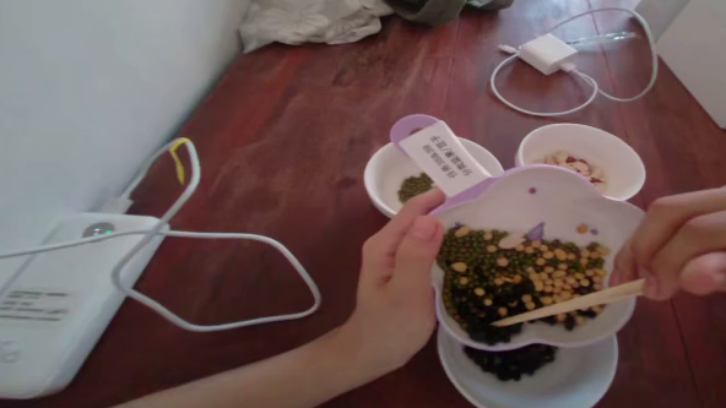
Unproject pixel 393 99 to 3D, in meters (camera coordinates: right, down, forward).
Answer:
(0.034, -0.163, 0.446)

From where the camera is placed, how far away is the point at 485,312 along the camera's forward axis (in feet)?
0.806

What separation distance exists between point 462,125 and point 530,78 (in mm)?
153

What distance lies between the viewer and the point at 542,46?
0.438 meters

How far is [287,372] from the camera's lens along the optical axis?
25.7 centimetres

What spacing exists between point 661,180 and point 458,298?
1.013 ft

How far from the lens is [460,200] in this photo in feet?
0.703

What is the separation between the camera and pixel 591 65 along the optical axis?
46.0 cm

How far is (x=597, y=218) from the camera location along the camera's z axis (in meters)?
0.240

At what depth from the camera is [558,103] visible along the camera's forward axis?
431mm

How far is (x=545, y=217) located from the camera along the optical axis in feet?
0.806

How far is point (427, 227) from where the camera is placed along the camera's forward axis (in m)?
0.209

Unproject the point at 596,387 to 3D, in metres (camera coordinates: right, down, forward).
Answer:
(0.143, 0.150, 0.237)

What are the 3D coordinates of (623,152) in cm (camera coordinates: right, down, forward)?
(24.6, -6.2, 32.3)

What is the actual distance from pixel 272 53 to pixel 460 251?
0.429 meters
